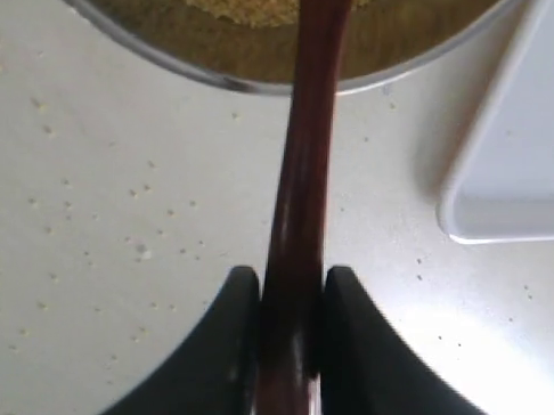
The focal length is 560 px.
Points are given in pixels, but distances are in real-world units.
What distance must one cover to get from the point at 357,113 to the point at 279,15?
0.286 feet

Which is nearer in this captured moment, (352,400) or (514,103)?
(352,400)

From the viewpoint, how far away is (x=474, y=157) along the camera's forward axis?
25.3cm

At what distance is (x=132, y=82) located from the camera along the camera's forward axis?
0.575 feet

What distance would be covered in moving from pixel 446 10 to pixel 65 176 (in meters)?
0.128

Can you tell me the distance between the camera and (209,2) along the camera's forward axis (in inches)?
5.08

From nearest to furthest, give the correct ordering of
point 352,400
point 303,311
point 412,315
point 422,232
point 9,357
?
1. point 352,400
2. point 303,311
3. point 9,357
4. point 422,232
5. point 412,315

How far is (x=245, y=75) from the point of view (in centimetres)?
11.6

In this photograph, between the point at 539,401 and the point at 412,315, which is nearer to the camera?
the point at 412,315

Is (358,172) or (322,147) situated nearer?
(322,147)

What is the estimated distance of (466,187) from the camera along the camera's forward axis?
266 millimetres

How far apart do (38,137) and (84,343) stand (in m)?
0.094

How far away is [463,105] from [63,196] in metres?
0.162

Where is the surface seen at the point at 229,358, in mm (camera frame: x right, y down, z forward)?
(-7, 21, 83)

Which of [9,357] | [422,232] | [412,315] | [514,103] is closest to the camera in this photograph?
[9,357]

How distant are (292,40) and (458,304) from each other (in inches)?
9.29

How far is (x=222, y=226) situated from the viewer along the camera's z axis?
0.734ft

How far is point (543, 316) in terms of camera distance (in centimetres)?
37.3

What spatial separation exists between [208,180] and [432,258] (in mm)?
138

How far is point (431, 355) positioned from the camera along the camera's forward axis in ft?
1.132

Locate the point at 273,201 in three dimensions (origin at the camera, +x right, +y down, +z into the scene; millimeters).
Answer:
(-2, -3, 226)

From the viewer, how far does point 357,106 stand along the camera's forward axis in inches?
8.44

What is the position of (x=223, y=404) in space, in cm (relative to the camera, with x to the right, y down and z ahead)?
(-0.6, 2.4, 7.2)
